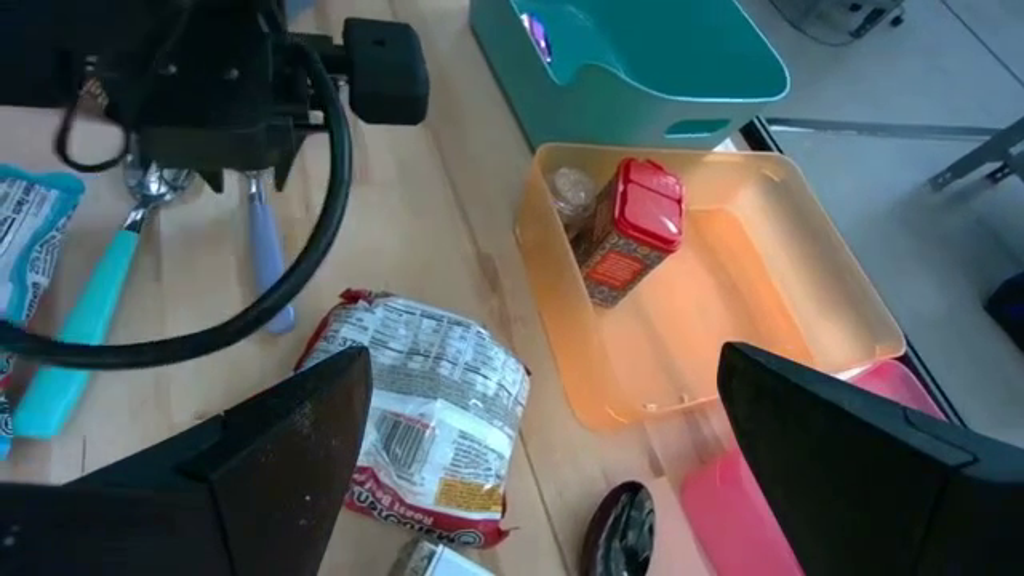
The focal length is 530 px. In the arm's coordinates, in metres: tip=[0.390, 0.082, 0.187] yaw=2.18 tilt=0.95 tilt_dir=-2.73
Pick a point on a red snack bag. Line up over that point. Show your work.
Red snack bag: pixel (450, 376)
Spot straight below the gripper: (436, 507)
Gap right in the picture ≈ 0.000 m
Gap up in the picture ≈ 0.060 m
Picture right, in the arm's axes = (cos(yaw), sin(yaw)) = (cos(2.18), sin(2.18)) = (-0.572, 0.820)
Picture up, in the arm's axes = (-sin(yaw), cos(yaw)) = (-0.820, -0.572)
Move = gap right × picture right + gap up × picture up = 0.000 × (-0.572, 0.820) + 0.060 × (-0.820, -0.572) = (-0.049, -0.034) m
Target = tip + move = (0.390, 0.082) + (-0.049, -0.034) = (0.341, 0.048) m
Length of the move = √((-0.049)² + (-0.034)²) = 0.060 m
Already lined up (within 0.02 m)? 0.060 ≥ 0.02, so no
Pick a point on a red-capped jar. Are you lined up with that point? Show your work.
Red-capped jar: pixel (631, 232)
Spot straight below the gripper: (436, 507)
Gap right in the picture ≈ 0.099 m
Gap up in the picture ≈ 0.153 m
Picture right, in the arm's axes = (cos(yaw), sin(yaw)) = (cos(2.18), sin(2.18)) = (-0.572, 0.820)
Picture up, in the arm's axes = (-sin(yaw), cos(yaw)) = (-0.820, -0.572)
Move = gap right × picture right + gap up × picture up = 0.099 × (-0.572, 0.820) + 0.153 × (-0.820, -0.572) = (-0.182, -0.006) m
Target = tip + move = (0.390, 0.082) + (-0.182, -0.006) = (0.208, 0.076) m
Length of the move = √((-0.182)² + (-0.006)²) = 0.182 m
Lined up (within 0.02 m)? 0.182 ≥ 0.02, so no
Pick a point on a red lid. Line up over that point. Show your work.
Red lid: pixel (648, 191)
Spot straight below the gripper: (436, 507)
Gap right in the picture ≈ 0.113 m
Gap up in the picture ≈ 0.187 m
Picture right, in the arm's axes = (cos(yaw), sin(yaw)) = (cos(2.18), sin(2.18)) = (-0.572, 0.820)
Picture up, in the arm's axes = (-sin(yaw), cos(yaw)) = (-0.820, -0.572)
Move = gap right × picture right + gap up × picture up = 0.113 × (-0.572, 0.820) + 0.187 × (-0.820, -0.572) = (-0.218, -0.014) m
Target = tip + move = (0.390, 0.082) + (-0.218, -0.014) = (0.172, 0.068) m
Length of the move = √((-0.218)² + (-0.014)²) = 0.218 m
Already lined up (within 0.02 m)? 0.218 ≥ 0.02, so no
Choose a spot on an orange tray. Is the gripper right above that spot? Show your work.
Orange tray: pixel (762, 285)
Spot straight below the gripper: (436, 507)
Gap right in the picture ≈ 0.275 m
Gap up in the picture ≈ 0.200 m
Picture right, in the arm's axes = (cos(yaw), sin(yaw)) = (cos(2.18), sin(2.18)) = (-0.572, 0.820)
Picture up, in the arm's axes = (-sin(yaw), cos(yaw)) = (-0.820, -0.572)
Move = gap right × picture right + gap up × picture up = 0.275 × (-0.572, 0.820) + 0.200 × (-0.820, -0.572) = (-0.321, 0.111) m
Target = tip + move = (0.390, 0.082) + (-0.321, 0.111) = (0.069, 0.193) m
Length of the move = √((-0.321)² + 0.111²) = 0.340 m
Lined up (within 0.02 m)? 0.340 ≥ 0.02, so no
